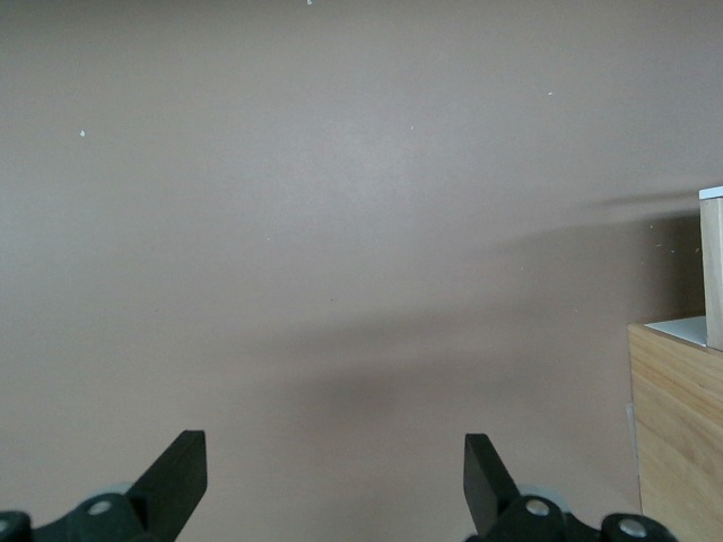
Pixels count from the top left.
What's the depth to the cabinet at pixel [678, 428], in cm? Close to 48.3 cm.
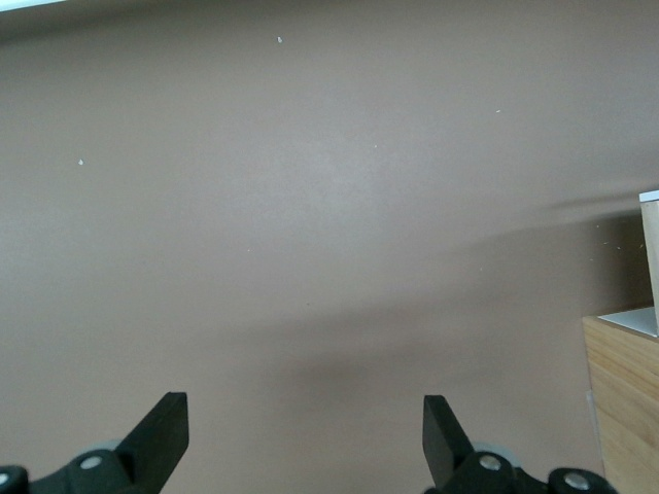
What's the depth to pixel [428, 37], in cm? Close to 53.4 cm.
